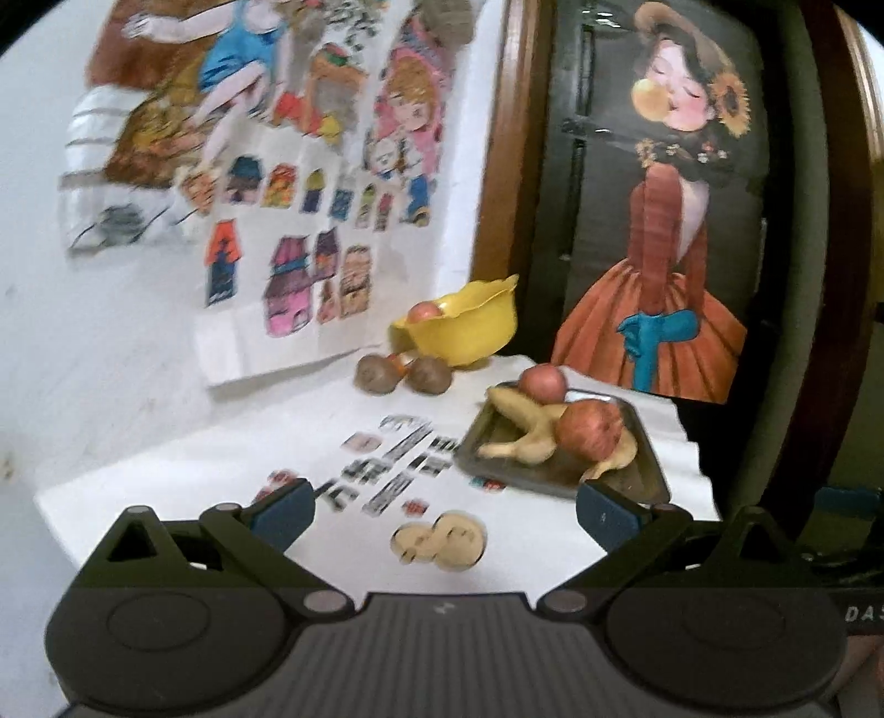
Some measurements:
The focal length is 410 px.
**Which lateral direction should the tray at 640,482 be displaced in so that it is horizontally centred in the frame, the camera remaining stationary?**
Left.

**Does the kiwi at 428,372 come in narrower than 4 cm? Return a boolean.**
False

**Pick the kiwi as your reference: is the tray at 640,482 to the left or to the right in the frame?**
Right.

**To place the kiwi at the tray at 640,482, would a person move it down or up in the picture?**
Down.

